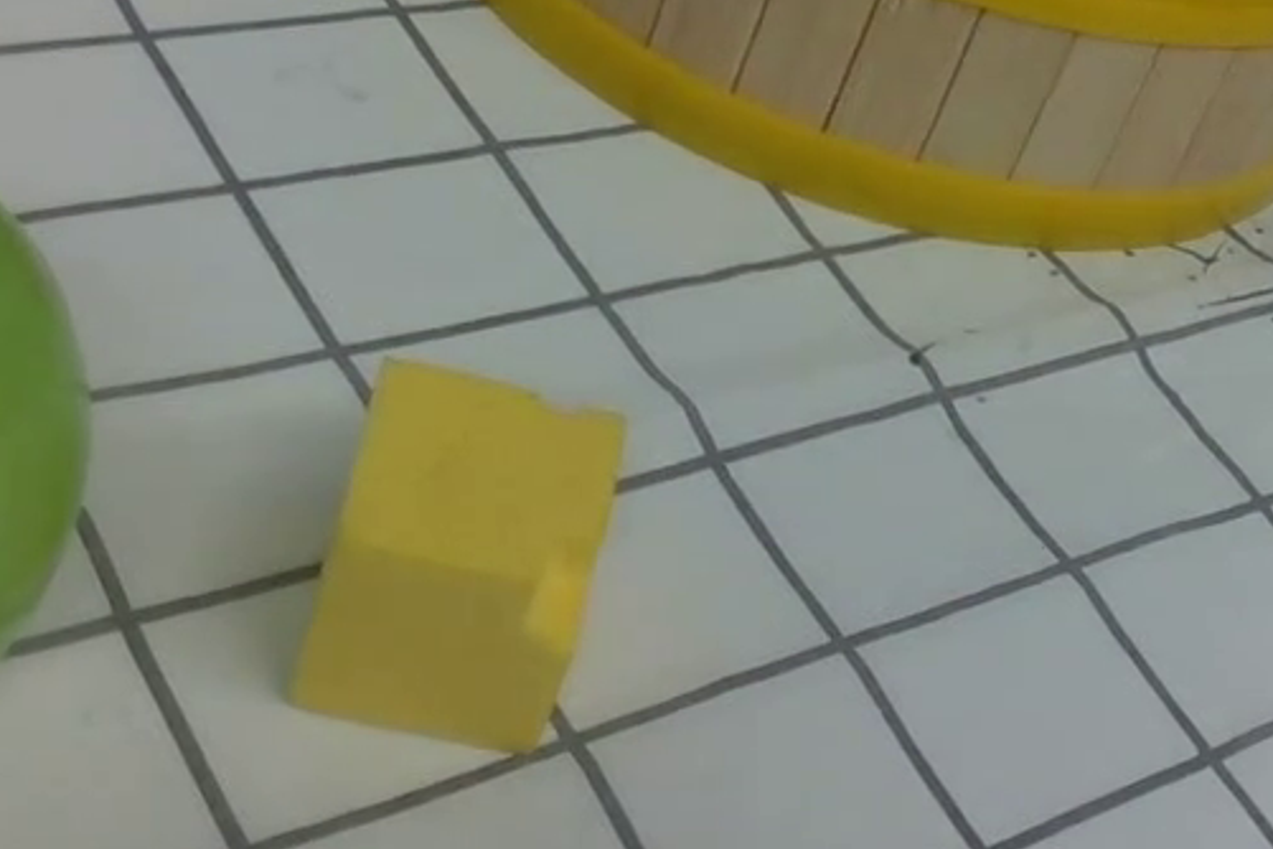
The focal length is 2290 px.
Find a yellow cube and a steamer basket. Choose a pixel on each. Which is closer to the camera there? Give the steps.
Yellow cube: pixel (443, 636), depth ≈ 29.8 cm
Steamer basket: pixel (994, 82), depth ≈ 40.9 cm
Comparison: 29.8 < 40.9
Answer: yellow cube
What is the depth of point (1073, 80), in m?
0.411
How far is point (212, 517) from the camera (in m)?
0.325
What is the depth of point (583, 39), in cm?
42.4
